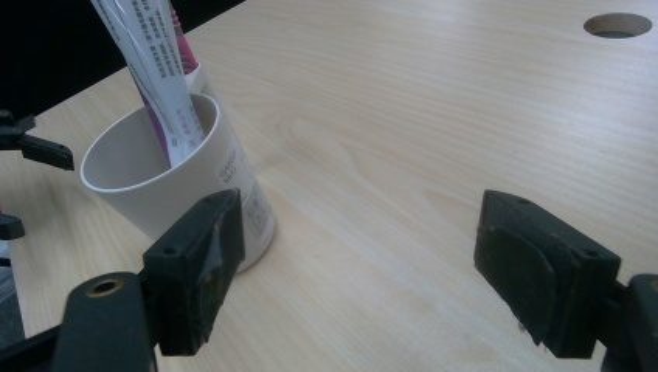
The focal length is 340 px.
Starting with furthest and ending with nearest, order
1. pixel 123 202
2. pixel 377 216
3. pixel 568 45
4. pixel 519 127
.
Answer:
1. pixel 568 45
2. pixel 519 127
3. pixel 377 216
4. pixel 123 202

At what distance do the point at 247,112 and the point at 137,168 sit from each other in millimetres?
166

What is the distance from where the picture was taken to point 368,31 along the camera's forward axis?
415mm

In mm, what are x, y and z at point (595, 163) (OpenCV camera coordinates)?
(175, -15, 220)

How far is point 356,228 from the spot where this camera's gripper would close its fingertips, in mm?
116

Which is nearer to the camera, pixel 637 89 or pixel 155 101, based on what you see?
pixel 155 101

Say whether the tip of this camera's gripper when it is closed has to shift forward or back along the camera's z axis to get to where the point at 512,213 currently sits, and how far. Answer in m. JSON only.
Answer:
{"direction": "back", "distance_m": 0.029}

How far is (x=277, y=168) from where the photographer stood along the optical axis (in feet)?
0.931

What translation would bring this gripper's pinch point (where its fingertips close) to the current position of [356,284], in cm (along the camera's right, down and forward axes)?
(0.8, 5.2, 8.8)

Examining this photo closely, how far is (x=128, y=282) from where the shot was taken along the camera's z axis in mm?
63

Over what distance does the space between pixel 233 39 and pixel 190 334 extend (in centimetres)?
49.9

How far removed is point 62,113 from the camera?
450 mm

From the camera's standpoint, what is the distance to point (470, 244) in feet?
0.660

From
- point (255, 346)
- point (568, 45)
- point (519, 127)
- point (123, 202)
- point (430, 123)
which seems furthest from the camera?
point (568, 45)

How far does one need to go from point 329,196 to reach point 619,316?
0.196m

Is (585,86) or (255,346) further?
(585,86)

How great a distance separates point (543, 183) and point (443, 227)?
7.3 cm

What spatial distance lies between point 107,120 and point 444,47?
40.3 cm

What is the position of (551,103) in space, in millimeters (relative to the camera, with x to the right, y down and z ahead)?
(177, -66, 266)

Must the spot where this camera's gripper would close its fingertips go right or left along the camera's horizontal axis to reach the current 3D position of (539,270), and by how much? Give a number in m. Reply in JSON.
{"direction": "right", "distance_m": 0.038}

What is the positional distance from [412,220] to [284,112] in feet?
0.591

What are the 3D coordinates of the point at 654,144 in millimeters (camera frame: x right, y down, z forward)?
(213, -27, 220)

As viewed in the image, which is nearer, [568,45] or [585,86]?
[585,86]

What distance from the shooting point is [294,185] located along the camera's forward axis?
266mm

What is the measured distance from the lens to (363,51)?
1.261 feet

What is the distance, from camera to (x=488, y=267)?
9.4cm

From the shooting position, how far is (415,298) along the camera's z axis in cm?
18.7
